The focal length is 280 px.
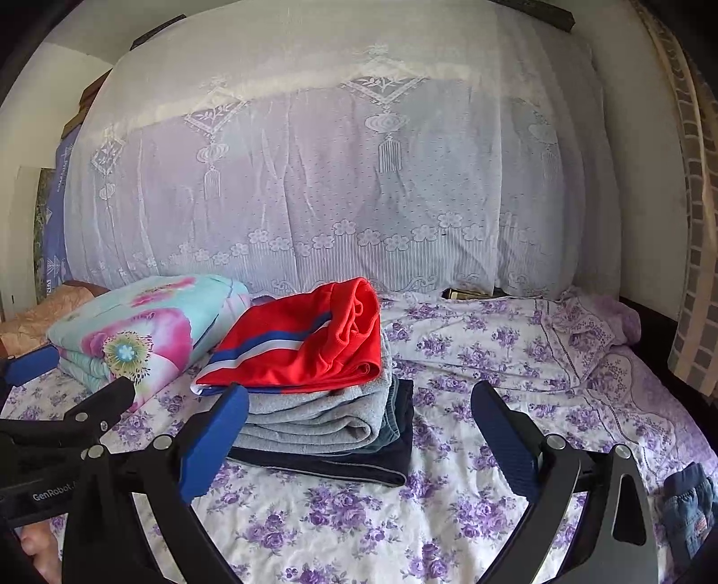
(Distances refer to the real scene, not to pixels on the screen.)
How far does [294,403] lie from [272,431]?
4.9cm

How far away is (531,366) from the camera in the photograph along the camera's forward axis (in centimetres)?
46.3

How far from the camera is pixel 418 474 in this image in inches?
11.15

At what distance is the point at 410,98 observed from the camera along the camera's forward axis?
50.2 centimetres

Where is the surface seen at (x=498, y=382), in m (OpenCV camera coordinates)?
(0.250, 0.136, 0.443)

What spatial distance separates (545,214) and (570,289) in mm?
204

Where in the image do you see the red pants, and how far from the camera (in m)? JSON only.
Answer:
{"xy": [305, 342], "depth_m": 0.306}

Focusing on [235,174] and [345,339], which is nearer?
[345,339]

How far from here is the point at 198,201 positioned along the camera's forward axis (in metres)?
0.60

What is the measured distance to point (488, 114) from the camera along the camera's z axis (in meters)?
0.47

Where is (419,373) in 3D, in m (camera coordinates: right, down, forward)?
(0.107, 0.120, 0.482)

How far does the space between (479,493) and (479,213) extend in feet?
1.66

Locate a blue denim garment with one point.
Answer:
(687, 508)

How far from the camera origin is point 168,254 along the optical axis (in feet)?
2.14

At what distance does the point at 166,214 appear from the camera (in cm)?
60.7

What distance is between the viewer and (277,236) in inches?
24.81

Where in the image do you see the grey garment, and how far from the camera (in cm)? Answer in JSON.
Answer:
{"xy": [314, 418], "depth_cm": 27.8}

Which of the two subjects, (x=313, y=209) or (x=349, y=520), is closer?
(x=349, y=520)

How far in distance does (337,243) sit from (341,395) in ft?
1.33

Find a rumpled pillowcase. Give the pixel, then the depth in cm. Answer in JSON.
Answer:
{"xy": [584, 333], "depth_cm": 47.3}

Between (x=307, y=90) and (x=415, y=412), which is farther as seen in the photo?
(x=307, y=90)
